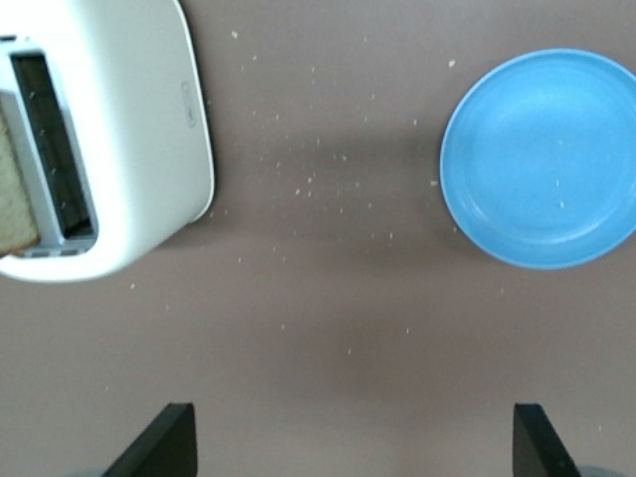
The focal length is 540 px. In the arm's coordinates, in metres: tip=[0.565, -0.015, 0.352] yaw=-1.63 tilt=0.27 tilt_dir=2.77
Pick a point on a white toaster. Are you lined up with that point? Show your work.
White toaster: pixel (109, 137)
Going straight down, the gripper lands at: (410, 147)
Error right in the picture ≈ -0.194 m
Error up in the picture ≈ 0.044 m
Picture right, in the arm's axes = (cos(yaw), sin(yaw)) = (cos(-1.63), sin(-1.63)) = (-0.059, -0.998)
Picture up, in the arm's axes = (-sin(yaw), cos(yaw)) = (0.998, -0.059)
Move = error right × picture right + error up × picture up = -0.194 × (-0.059, -0.998) + 0.044 × (0.998, -0.059) = (0.055, 0.191) m
Goal = tip + move = (0.565, -0.015) + (0.055, 0.191) = (0.620, 0.176) m
Length of the move = √(0.055² + 0.191²) = 0.199 m
Lined up (within 0.02 m)? 0.199 ≥ 0.02, so no
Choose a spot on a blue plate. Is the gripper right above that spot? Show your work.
Blue plate: pixel (554, 158)
Going straight down, the gripper lands at: (410, 147)
Error right in the picture ≈ 0.132 m
Error up in the picture ≈ -0.009 m
Picture right, in the arm's axes = (cos(yaw), sin(yaw)) = (cos(-1.63), sin(-1.63)) = (-0.059, -0.998)
Picture up, in the arm's axes = (-sin(yaw), cos(yaw)) = (0.998, -0.059)
Move = error right × picture right + error up × picture up = 0.132 × (-0.059, -0.998) + (-0.009) × (0.998, -0.059) = (-0.017, -0.131) m
Goal = tip + move = (0.565, -0.015) + (-0.017, -0.131) = (0.548, -0.146) m
Length of the move = √((-0.017)² + (-0.131)²) = 0.132 m
Lined up (within 0.02 m)? 0.132 ≥ 0.02, so no
